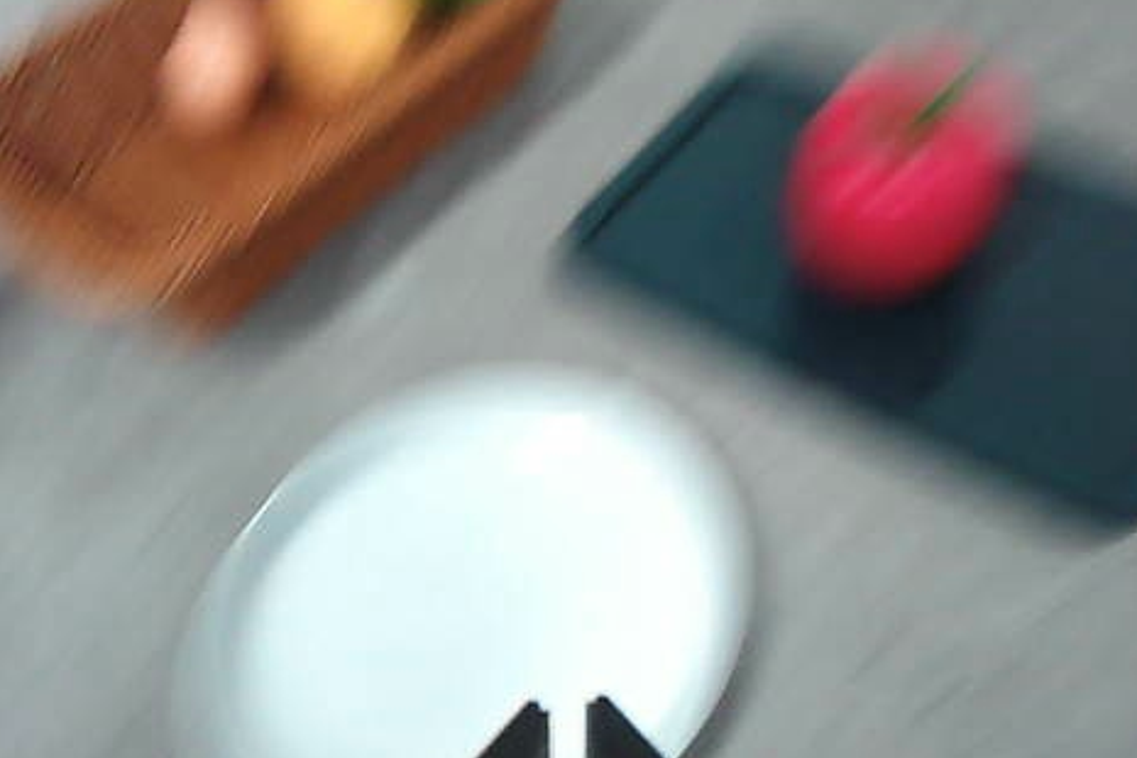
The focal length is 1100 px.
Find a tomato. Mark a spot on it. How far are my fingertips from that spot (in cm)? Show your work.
Where the fingertips would meet: pixel (571, 735), depth ≈ 12.3 cm
Tomato: pixel (896, 169), depth ≈ 40.4 cm
Ahead = object depth - fingertip depth = 40.4 - 12.3 = 28.1 cm
Right of the fingertips ≈ 12.1 cm
Down from the fingertips ≈ -14.0 cm
Total distance = √(ahead² + right² + down²) = √(28.1² + 12.1² + (-14.0)²) = 33.6 cm
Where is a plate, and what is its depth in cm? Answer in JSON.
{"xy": [470, 595], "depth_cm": 39.8}
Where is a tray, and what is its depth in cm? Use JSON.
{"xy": [1084, 353], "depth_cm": 42.3}
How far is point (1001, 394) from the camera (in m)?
0.416
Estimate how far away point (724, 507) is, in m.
0.410
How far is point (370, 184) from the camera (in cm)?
52.4
